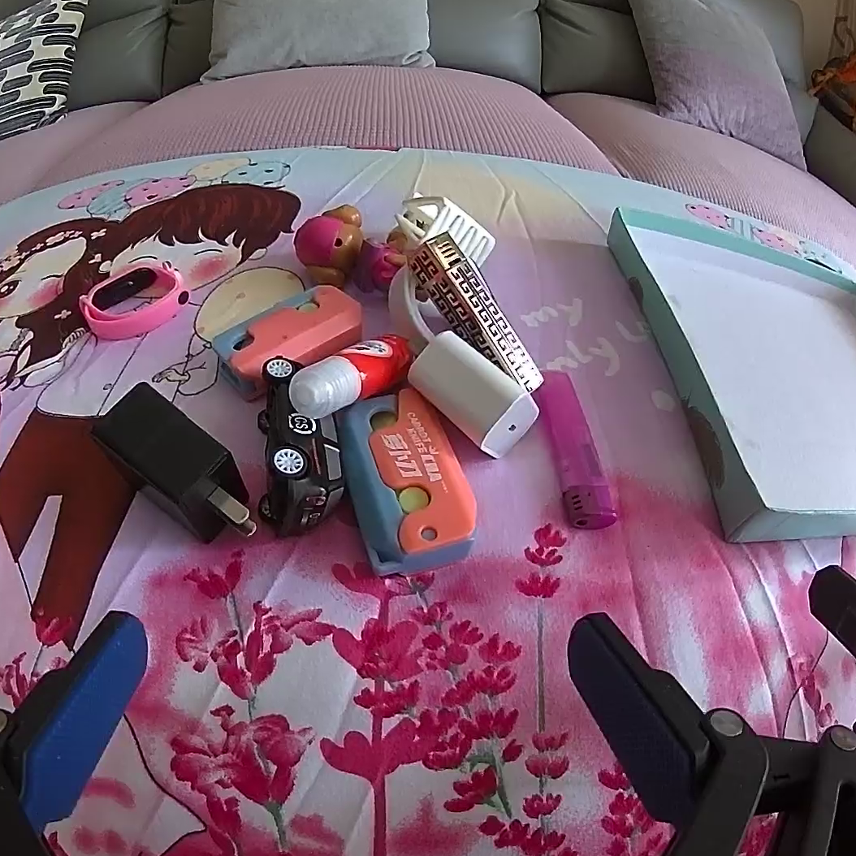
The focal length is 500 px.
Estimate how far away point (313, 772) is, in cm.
13.2
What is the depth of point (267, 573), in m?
0.17
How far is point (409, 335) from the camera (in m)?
0.22
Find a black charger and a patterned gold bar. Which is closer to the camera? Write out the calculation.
Black charger: pixel (170, 461), depth: about 16.1 cm
Patterned gold bar: pixel (470, 305), depth: about 19.8 cm
Compare the depths: 16.1 < 19.8
Closer: black charger
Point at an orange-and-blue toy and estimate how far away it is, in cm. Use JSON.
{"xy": [409, 476], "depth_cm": 17.4}
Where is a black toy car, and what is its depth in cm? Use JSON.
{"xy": [300, 456], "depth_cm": 16.8}
